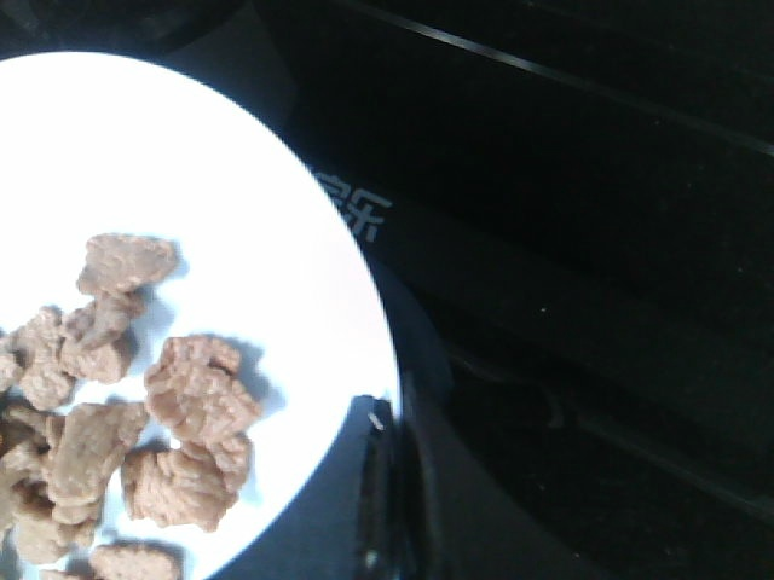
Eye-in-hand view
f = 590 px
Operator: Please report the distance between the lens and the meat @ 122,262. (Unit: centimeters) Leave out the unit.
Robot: 14.2
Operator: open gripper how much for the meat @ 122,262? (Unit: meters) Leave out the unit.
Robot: 0.014
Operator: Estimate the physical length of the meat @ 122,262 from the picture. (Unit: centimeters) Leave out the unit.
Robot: 2.2
